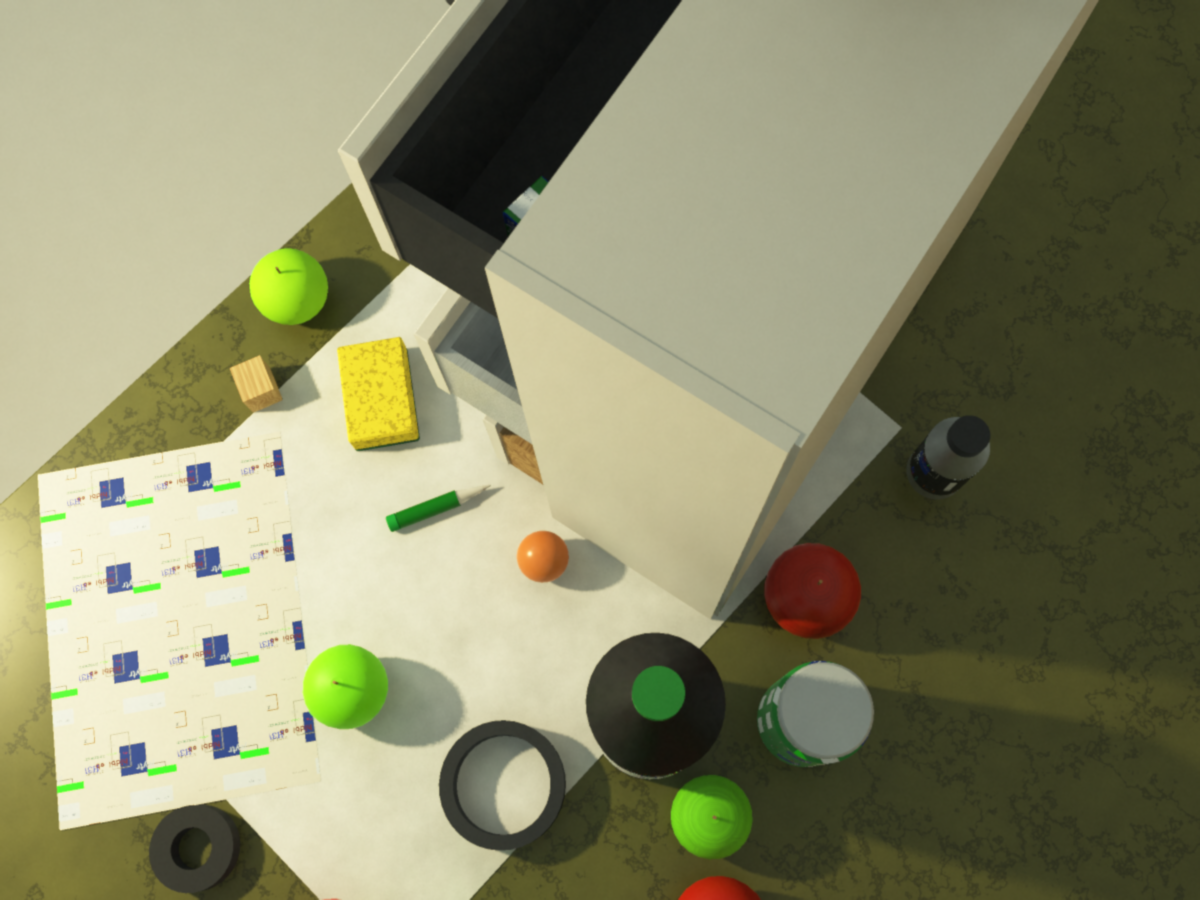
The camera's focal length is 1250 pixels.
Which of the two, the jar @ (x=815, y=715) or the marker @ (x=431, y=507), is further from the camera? the marker
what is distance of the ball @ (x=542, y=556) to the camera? about 100.5 centimetres
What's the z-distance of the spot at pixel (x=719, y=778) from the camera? about 96.0 centimetres
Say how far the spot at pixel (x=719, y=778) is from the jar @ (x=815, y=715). about 12.0 centimetres
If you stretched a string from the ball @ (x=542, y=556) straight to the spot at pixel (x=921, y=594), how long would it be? about 31.5 centimetres
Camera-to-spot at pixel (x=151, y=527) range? about 106.2 centimetres
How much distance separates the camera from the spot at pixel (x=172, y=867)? about 97.1 centimetres
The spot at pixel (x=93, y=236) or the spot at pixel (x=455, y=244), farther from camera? the spot at pixel (x=93, y=236)
